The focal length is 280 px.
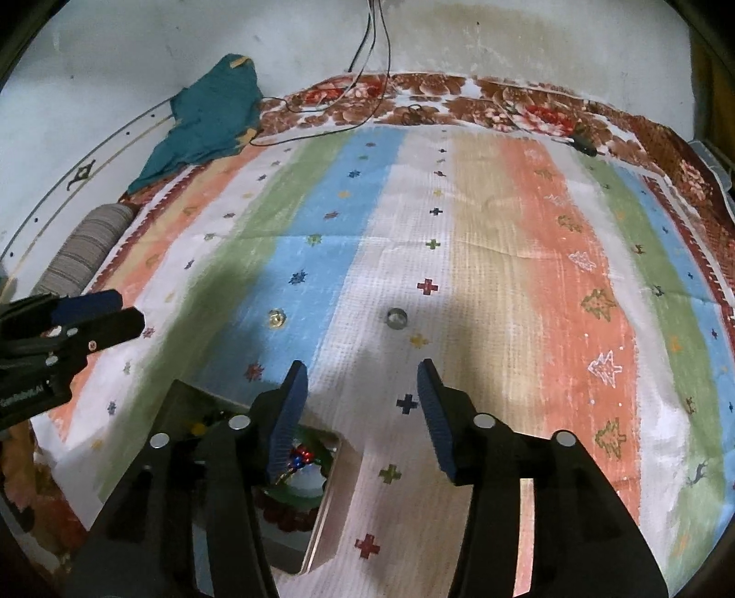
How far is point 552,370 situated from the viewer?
0.655 feet

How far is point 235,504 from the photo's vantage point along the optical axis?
0.148ft

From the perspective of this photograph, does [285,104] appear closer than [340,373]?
No

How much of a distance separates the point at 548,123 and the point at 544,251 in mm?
524

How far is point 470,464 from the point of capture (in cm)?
6.4

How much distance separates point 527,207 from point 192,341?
0.45 metres

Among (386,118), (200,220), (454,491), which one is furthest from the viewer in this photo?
(386,118)

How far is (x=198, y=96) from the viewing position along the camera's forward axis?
0.73 m

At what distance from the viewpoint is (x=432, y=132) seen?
1.710 ft

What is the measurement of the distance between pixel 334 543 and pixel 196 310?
28.7 cm

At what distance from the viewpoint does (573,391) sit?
18.4 cm

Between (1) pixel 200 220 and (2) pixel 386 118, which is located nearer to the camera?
(1) pixel 200 220

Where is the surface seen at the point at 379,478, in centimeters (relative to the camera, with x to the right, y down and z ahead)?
(0.9, 12.5, 17.2)

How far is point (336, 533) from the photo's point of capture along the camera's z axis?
0.434 feet

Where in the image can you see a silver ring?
[396, 319]

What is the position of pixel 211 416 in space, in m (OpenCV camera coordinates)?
(-0.133, 0.098, 0.201)

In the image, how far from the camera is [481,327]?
9.23 inches

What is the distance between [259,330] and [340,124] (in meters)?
0.59
